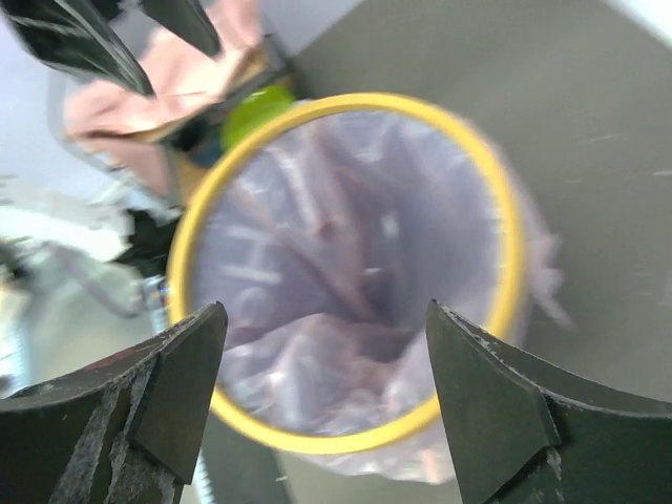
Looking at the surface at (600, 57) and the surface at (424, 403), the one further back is the surface at (600, 57).
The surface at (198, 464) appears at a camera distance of 23 inches.
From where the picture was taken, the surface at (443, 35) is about 25 inches away.
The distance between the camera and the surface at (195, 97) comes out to 22 inches.
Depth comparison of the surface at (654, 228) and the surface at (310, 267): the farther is the surface at (654, 228).
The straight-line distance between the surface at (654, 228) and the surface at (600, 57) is 10 inches.
